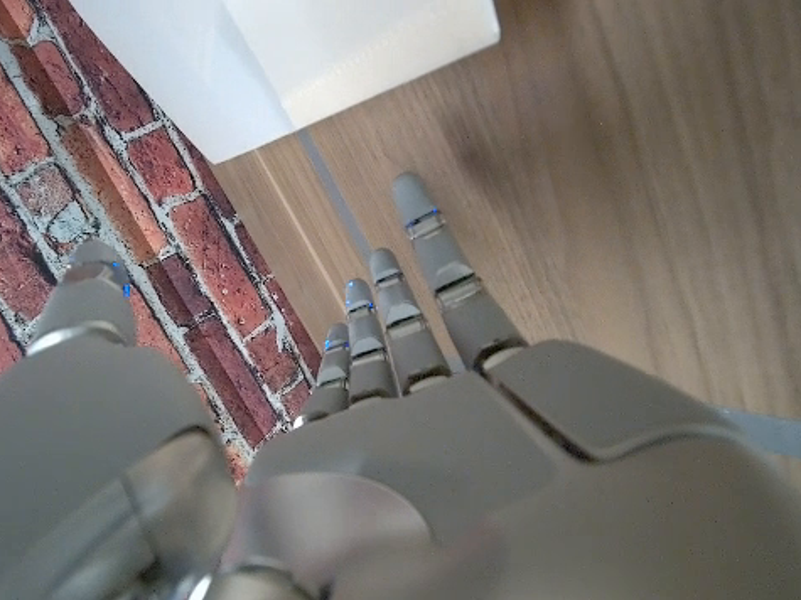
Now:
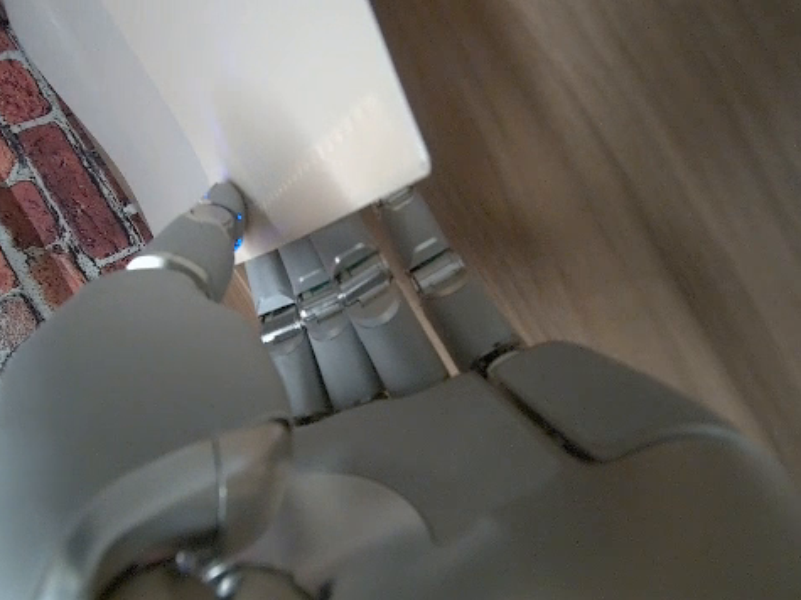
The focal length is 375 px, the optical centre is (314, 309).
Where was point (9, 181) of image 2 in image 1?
[30, 40]
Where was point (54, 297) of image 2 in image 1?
[86, 169]
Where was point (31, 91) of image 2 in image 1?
out of view
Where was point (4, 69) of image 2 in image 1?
out of view
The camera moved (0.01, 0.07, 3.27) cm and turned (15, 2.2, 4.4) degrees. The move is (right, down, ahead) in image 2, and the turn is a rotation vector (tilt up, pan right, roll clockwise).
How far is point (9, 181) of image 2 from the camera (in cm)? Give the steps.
Match in image 1: (30, 40)
Lens distortion: small, but non-square pixels can throw off triangulation
Depth ≈ 46.5 cm
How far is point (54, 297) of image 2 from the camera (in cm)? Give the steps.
Match in image 1: (86, 169)
Lens distortion: small, but non-square pixels can throw off triangulation
Depth ≈ 45.1 cm
